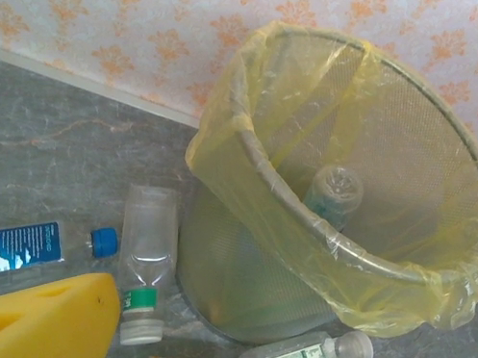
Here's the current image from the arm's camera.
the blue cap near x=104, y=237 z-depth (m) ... 0.40
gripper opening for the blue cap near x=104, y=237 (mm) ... 24
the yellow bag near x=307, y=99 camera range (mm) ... 429
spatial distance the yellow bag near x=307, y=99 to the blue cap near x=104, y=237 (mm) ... 265
